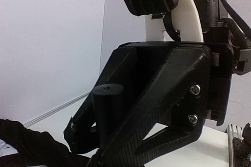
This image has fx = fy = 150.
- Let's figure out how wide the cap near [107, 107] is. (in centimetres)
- Close to 1.2cm.
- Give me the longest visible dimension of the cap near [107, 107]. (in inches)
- I'd say 1.1in.
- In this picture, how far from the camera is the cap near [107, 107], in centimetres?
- 6.6cm or so.
